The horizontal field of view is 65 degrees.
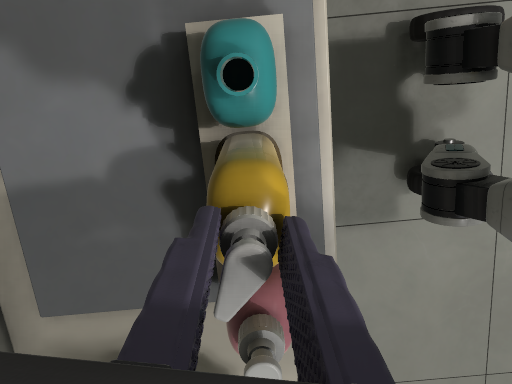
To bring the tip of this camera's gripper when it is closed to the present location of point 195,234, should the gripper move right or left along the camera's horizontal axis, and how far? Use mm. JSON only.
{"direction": "left", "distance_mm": 21}

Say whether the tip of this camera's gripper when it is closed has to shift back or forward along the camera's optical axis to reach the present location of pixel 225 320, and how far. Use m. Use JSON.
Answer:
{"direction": "back", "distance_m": 0.031}

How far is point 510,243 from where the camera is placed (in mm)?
1269

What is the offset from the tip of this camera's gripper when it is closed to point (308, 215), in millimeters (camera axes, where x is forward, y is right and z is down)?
(172, 53, 1)

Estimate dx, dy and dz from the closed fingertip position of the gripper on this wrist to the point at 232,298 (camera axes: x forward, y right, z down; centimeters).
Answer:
(-3.4, -0.7, 2.5)

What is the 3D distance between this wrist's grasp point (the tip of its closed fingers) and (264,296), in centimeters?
6.8

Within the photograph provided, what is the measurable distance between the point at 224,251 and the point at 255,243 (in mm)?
30

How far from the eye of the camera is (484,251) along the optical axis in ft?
4.183

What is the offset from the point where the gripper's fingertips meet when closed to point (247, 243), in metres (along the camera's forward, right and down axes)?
(-0.039, 0.000, 0.000)

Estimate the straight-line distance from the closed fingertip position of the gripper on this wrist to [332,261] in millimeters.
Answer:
61

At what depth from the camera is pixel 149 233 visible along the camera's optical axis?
1.254 ft

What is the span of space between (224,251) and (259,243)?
0.096ft

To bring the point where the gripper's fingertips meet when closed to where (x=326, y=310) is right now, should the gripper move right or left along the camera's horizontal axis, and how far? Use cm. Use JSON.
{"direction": "right", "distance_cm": 2.4}

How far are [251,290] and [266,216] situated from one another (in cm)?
4.0

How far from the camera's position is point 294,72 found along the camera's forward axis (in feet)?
1.129

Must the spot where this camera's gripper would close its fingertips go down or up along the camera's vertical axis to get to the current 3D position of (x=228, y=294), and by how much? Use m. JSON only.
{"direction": "down", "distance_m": 0.023}

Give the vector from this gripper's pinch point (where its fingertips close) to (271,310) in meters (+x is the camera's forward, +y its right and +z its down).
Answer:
(0.049, 0.013, 0.054)

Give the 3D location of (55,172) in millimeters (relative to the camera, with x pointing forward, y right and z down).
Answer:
(365, -182, -18)

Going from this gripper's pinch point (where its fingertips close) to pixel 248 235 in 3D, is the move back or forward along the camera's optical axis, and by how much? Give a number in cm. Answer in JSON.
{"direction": "back", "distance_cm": 2.3}

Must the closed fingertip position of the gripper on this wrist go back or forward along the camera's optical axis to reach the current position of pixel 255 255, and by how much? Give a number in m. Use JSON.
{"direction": "back", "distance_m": 0.039}
